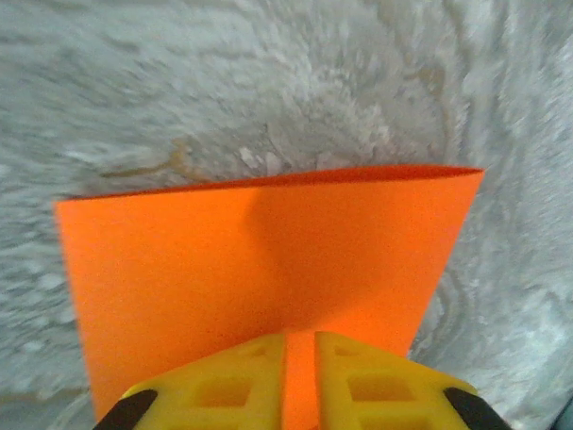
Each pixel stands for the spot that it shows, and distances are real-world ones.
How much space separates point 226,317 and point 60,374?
0.033 meters

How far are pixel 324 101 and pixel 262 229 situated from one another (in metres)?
0.029

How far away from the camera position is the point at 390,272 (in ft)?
0.348

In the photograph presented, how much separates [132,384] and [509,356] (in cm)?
23.3

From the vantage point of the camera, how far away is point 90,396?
76 mm

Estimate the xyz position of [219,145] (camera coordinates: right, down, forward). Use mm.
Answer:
(-12, -13, 67)

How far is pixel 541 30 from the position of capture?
0.101 meters

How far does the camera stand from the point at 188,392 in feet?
0.210

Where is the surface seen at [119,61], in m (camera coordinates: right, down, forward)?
(-0.024, -0.022, 0.054)

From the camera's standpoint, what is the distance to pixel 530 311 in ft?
0.687

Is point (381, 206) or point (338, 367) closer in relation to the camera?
point (338, 367)

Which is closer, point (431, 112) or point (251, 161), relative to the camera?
point (251, 161)

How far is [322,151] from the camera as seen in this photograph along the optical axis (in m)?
0.080

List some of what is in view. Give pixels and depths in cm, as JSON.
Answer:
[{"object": "paper", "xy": [270, 260], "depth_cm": 8.2}]

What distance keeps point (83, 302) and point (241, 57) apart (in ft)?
0.167

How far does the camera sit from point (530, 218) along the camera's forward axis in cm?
15.2

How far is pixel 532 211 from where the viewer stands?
151 millimetres

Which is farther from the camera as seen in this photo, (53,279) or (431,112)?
(431,112)
